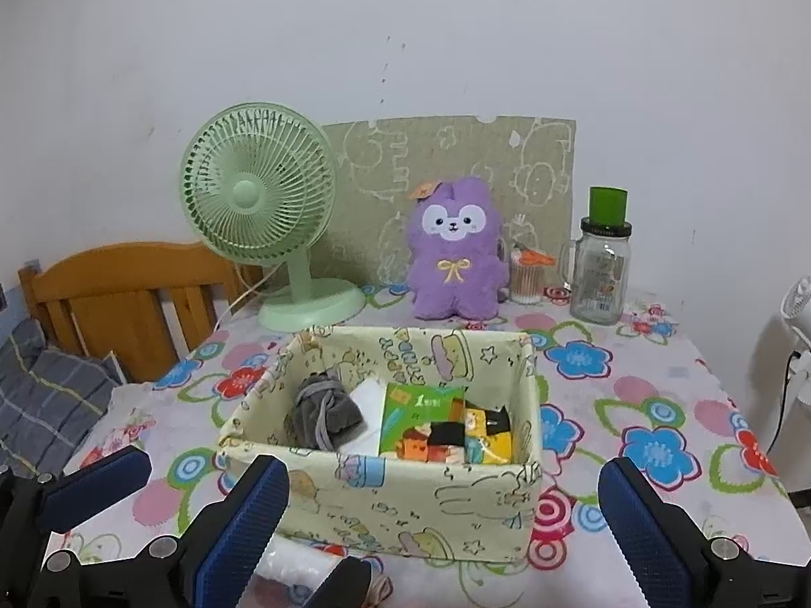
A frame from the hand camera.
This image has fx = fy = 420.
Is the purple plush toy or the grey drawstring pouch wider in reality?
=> purple plush toy
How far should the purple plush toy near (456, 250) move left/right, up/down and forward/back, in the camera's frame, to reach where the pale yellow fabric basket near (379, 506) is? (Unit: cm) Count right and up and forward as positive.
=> -6, -23, -33
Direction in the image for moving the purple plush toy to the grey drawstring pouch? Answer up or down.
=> down
